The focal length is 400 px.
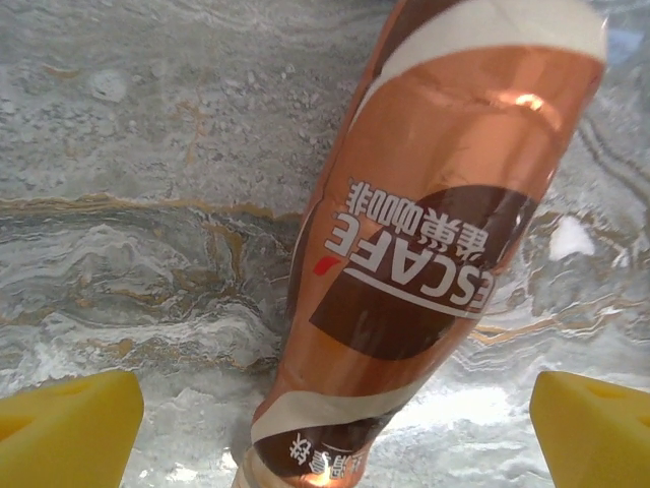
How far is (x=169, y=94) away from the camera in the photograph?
12.9 centimetres

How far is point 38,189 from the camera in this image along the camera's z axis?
0.402 ft

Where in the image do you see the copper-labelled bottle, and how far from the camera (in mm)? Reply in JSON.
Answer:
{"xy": [427, 234], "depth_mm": 86}

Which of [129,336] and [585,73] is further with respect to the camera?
[129,336]

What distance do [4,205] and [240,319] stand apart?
0.263 feet

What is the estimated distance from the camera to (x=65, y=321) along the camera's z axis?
0.126 meters

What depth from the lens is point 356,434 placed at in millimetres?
104

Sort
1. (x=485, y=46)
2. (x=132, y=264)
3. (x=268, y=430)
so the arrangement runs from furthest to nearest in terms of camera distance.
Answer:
(x=132, y=264) → (x=268, y=430) → (x=485, y=46)

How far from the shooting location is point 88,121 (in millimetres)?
124

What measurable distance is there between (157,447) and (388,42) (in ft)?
0.471

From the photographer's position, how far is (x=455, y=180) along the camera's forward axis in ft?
0.279

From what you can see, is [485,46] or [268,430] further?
[268,430]

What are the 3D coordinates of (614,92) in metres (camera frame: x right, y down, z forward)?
(0.118, -0.063, 0.162)

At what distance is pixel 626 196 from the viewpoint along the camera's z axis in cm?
16.6

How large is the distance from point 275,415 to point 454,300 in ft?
0.187

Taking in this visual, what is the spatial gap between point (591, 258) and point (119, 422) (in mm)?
177

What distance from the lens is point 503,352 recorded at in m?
0.159

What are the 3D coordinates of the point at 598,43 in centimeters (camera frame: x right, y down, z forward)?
(5.9, -4.4, 8.6)
